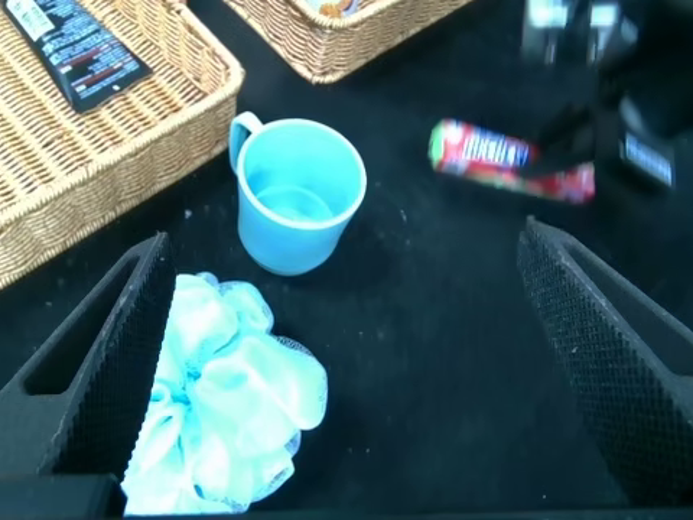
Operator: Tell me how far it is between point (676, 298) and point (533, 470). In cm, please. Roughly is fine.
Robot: 22 centimetres
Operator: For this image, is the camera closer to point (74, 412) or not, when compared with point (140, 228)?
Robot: Yes
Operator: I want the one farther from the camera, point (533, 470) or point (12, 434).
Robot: Point (533, 470)
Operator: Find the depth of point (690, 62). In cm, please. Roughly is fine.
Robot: 25 centimetres
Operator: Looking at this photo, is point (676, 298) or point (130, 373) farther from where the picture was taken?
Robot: Point (676, 298)
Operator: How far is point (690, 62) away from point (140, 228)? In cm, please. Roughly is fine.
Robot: 35 centimetres
